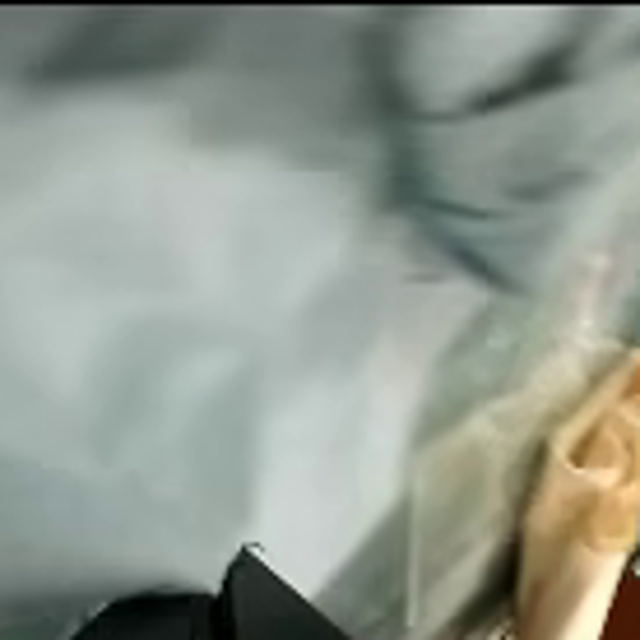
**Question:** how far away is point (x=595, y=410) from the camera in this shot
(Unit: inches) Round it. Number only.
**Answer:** 24

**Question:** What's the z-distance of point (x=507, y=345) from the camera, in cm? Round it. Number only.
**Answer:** 46

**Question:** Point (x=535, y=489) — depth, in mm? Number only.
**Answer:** 592

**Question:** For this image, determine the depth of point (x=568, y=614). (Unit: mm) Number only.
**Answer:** 614

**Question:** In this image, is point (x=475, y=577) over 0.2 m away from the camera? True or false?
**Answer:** true

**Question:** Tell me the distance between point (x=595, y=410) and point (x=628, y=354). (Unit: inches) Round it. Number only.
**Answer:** 2

